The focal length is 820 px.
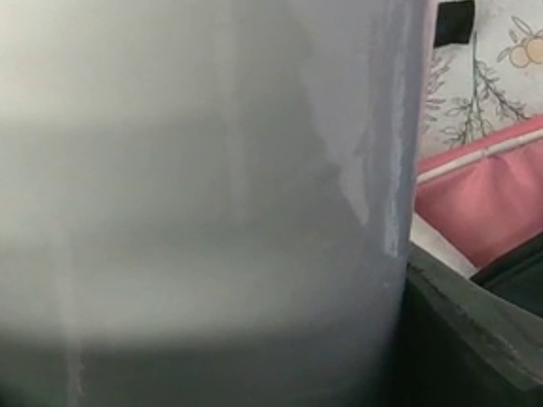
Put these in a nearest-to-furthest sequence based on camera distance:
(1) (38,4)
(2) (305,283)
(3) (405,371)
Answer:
(1) (38,4), (2) (305,283), (3) (405,371)

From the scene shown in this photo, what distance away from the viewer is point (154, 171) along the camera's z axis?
0.071 metres

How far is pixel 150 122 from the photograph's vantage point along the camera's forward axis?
0.068 metres

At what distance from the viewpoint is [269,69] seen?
0.227 feet

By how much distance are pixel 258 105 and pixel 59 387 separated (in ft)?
0.133

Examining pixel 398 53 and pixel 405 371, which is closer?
pixel 398 53

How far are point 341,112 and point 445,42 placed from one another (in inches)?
10.42

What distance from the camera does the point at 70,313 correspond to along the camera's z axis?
0.082 meters

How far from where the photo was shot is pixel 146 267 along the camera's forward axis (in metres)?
0.078

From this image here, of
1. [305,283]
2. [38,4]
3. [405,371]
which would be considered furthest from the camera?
[405,371]

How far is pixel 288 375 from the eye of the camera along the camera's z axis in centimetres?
9.2

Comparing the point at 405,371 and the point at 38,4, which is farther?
the point at 405,371

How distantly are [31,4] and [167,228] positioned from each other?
0.024 m

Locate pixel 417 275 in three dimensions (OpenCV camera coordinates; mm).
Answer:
(20, 10, 120)

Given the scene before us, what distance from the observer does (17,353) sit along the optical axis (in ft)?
0.290

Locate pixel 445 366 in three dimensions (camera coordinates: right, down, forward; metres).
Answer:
(0.021, 0.020, 0.104)

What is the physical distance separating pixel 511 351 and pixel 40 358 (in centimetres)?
5.1

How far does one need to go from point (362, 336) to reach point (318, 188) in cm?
2.6

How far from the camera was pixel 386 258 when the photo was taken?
97 millimetres

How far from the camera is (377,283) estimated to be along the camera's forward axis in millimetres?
97

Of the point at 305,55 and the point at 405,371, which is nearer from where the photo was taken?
the point at 305,55

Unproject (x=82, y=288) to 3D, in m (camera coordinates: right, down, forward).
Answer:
(-0.019, 0.008, 0.079)
